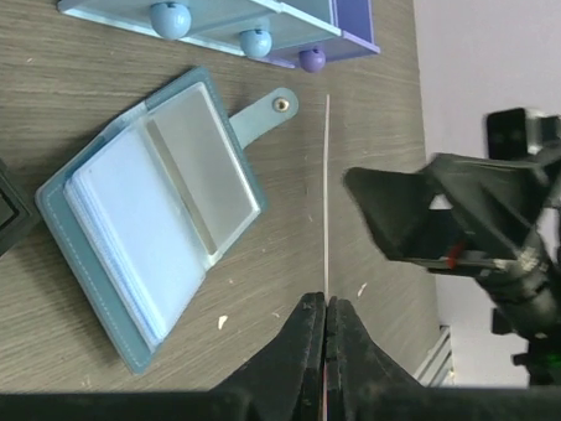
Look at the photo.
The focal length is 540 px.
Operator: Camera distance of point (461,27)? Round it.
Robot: The depth is 75 cm.
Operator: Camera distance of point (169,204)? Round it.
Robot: The depth is 29 cm.
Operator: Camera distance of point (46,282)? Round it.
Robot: The depth is 24 cm.
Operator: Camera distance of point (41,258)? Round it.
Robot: The depth is 24 cm.
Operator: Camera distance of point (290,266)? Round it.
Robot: The depth is 43 cm.
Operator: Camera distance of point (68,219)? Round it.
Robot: The depth is 23 cm.
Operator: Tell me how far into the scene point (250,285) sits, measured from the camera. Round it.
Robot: It's 38 cm away.
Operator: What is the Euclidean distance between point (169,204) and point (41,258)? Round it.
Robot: About 7 cm.
